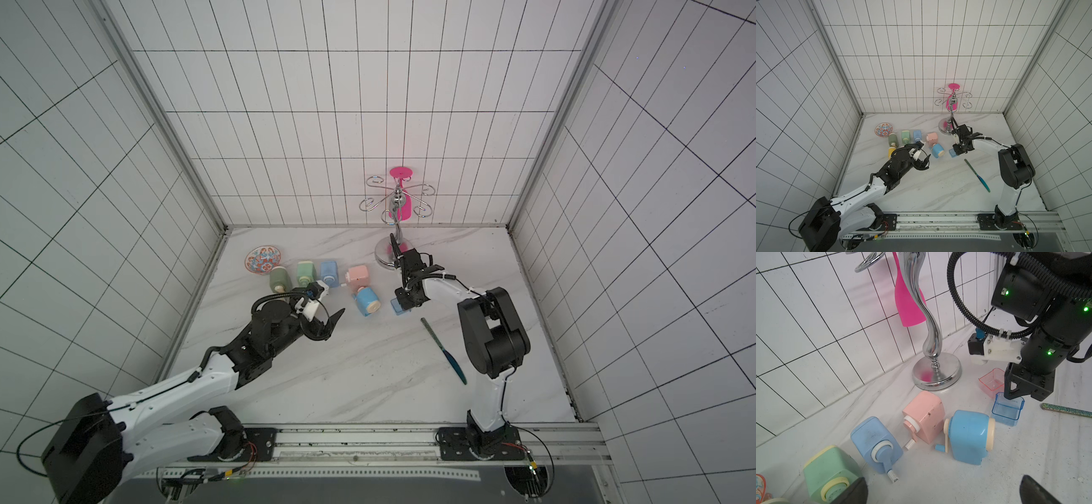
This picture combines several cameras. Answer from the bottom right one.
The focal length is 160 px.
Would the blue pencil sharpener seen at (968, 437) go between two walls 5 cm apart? no
